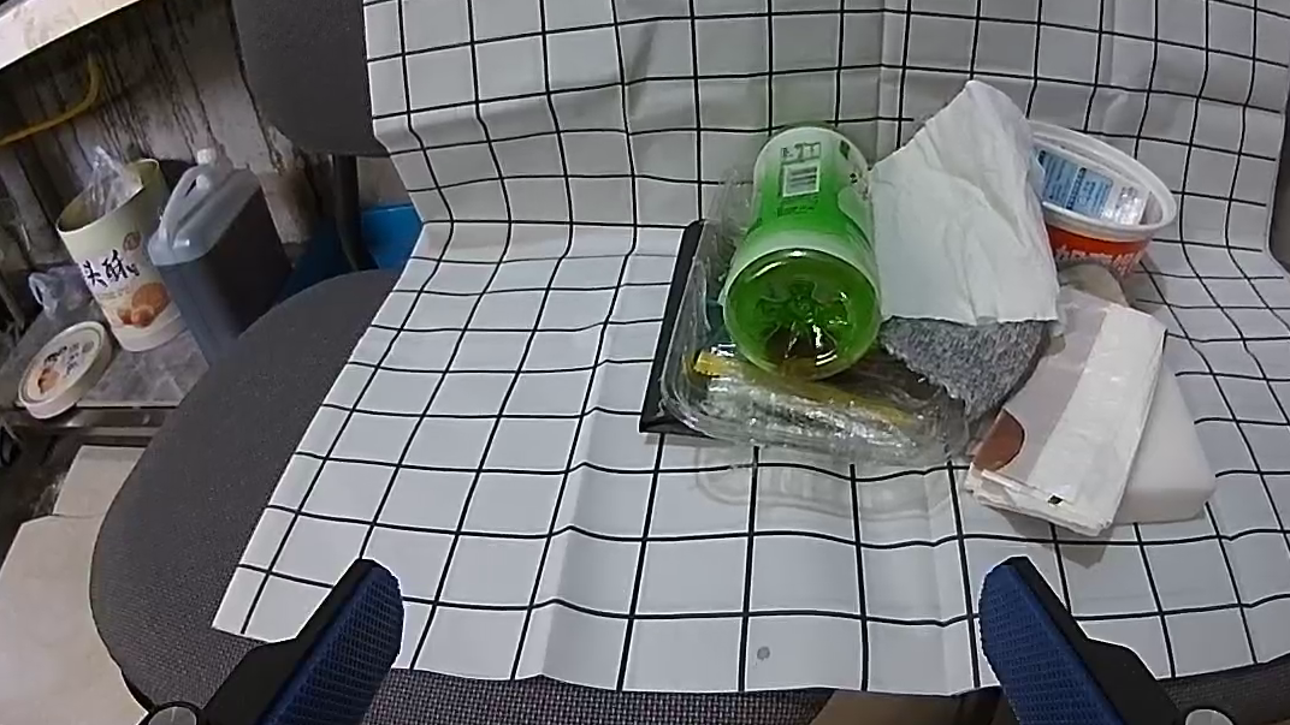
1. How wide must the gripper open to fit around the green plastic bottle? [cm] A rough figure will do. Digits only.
6
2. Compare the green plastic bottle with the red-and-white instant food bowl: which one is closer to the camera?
green plastic bottle
